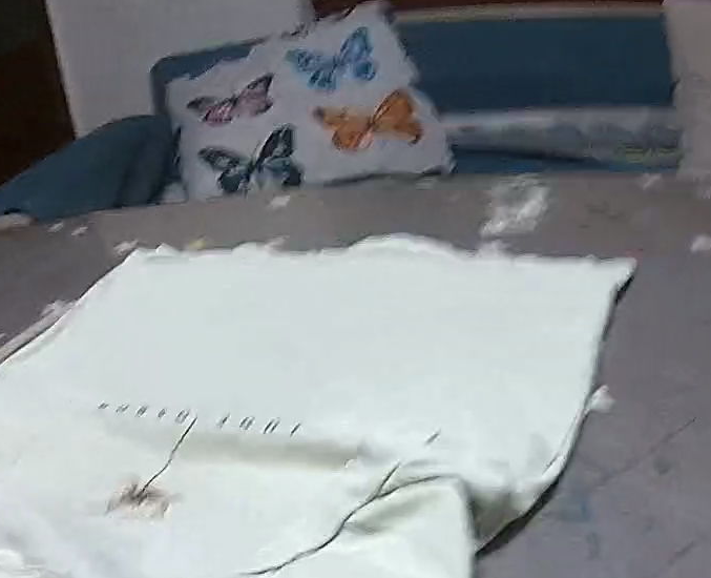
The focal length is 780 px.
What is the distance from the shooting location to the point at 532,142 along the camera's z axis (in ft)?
6.37

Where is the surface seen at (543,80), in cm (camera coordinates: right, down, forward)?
(47.0, -55.3, 192.1)

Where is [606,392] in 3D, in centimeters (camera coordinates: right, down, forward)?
(12.2, 4.8, 36.3)

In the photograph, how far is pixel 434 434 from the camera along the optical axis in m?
0.34

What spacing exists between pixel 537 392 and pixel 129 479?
200mm

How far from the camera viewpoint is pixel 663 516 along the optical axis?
0.28 m

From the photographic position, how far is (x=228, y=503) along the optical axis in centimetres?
32.5

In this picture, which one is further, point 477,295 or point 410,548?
point 477,295

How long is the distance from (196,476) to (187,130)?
164.2cm

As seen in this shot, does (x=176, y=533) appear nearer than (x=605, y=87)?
Yes

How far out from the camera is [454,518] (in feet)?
0.85

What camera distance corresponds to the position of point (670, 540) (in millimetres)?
266

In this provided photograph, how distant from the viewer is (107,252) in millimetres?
684

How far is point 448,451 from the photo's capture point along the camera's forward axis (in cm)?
32.1

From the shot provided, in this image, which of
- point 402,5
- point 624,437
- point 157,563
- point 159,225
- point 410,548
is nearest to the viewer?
point 410,548

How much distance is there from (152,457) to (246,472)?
56 mm

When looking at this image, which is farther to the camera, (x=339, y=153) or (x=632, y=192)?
(x=339, y=153)

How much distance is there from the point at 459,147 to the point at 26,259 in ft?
4.66

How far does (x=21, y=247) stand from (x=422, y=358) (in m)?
0.53

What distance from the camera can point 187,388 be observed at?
0.43 meters

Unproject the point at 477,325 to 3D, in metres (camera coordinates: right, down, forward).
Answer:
(0.069, 0.020, 0.438)

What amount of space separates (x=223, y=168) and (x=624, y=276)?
141.4 centimetres

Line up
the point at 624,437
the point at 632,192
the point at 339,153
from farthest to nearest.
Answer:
1. the point at 339,153
2. the point at 632,192
3. the point at 624,437
